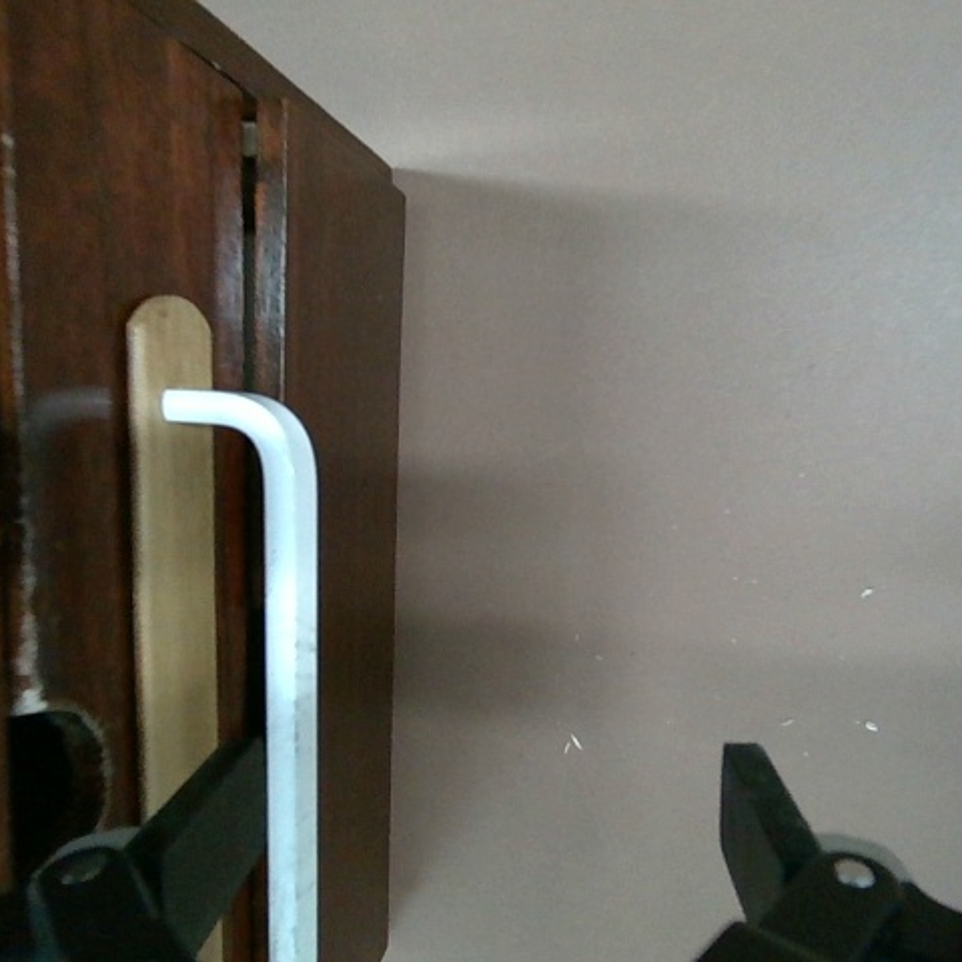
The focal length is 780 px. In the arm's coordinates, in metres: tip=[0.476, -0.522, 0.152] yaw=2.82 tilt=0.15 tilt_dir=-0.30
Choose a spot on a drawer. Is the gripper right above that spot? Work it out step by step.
Drawer: pixel (291, 602)
Where the gripper would land: (576, 603)
Offset right in the picture ≈ -0.042 m
Offset up in the picture ≈ 0.039 m
Picture right, in the arm's axes = (cos(yaw), sin(yaw)) = (cos(2.82), sin(2.82)) = (-0.949, 0.316)
Picture up, in the arm's axes = (-sin(yaw), cos(yaw)) = (-0.316, -0.949)
Move = offset right × picture right + offset up × picture up = -0.042 × (-0.949, 0.316) + 0.039 × (-0.316, -0.949) = (0.028, -0.050) m
New position = tip + move = (0.476, -0.522) + (0.028, -0.050) = (0.504, -0.572) m
Distance to move = √(0.028² + (-0.050)²) = 0.057 m
Lined up (within 0.02 m)? 0.057 ≥ 0.02, so no
